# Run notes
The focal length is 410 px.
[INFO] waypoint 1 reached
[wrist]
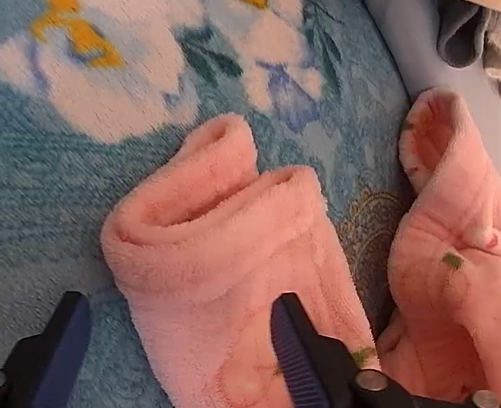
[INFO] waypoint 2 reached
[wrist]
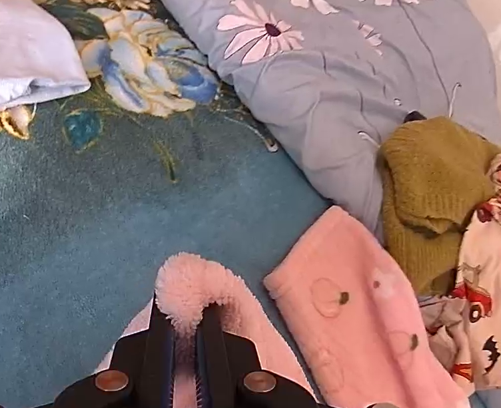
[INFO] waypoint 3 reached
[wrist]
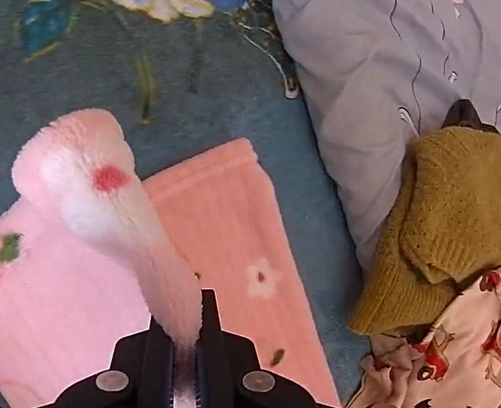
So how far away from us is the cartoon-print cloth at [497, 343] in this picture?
The cartoon-print cloth at [497, 343] sits about 351mm away.
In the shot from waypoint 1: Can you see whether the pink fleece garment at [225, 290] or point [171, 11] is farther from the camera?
That's point [171, 11].
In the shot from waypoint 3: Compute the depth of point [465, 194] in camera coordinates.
Roughly 345mm.
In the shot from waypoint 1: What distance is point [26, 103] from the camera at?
Point [26, 103] sits about 106mm away.
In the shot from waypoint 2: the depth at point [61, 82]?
Estimated at 325mm.
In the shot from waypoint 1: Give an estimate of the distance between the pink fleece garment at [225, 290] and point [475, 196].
It comes to 181mm.
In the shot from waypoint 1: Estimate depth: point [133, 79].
I'd say 134mm.
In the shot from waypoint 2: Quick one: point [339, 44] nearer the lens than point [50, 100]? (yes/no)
No
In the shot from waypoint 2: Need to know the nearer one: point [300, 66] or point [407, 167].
Point [407, 167] is nearer the lens.
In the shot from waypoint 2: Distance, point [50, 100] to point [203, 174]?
roughly 164mm
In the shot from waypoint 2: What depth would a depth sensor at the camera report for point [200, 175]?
Looks like 391mm.
